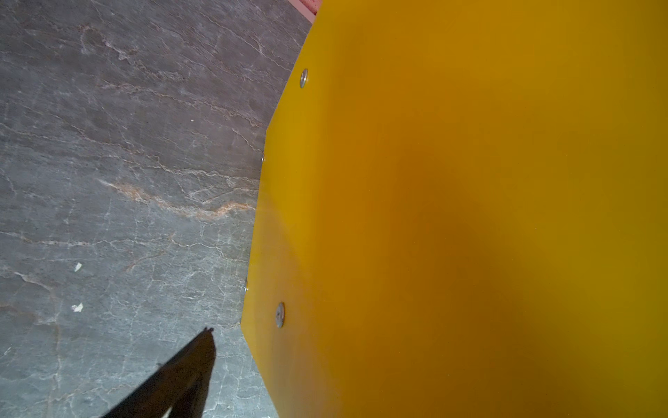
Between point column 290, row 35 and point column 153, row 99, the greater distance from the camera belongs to point column 290, row 35.
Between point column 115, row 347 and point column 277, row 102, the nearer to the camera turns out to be point column 115, row 347.
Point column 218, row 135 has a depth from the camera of 25.1 centimetres.
